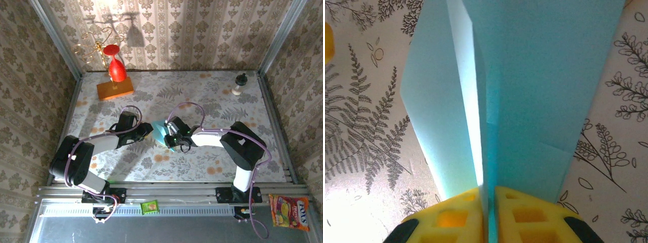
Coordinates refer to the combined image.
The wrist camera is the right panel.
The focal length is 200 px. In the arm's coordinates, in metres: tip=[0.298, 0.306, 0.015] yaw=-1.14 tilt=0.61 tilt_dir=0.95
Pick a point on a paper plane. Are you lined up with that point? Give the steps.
Paper plane: at (537, 91)
Where the gripper would land if it went straight down: (491, 195)
Gap right in the image: about 0.023 m
Gap up in the image: about 0.048 m
Image right, in the arm's axes = (cos(yaw), sin(yaw)) = (cos(-1.14), sin(-1.14)) = (0.418, -0.909)
Image up, in the arm's axes = (-sin(yaw), cos(yaw)) = (0.909, 0.418)
Move = gap right * image right + gap up * image up = 0.023 * (0.418, -0.909) + 0.048 * (0.909, 0.418) = (0.053, -0.001) m
New position = tip + move = (0.298, 0.306) + (0.053, -0.001) = (0.351, 0.305) m
Distance to move = sqrt(0.053^2 + (-0.001)^2) = 0.053 m
Lined up (within 0.02 m)? 0.053 >= 0.02, so no
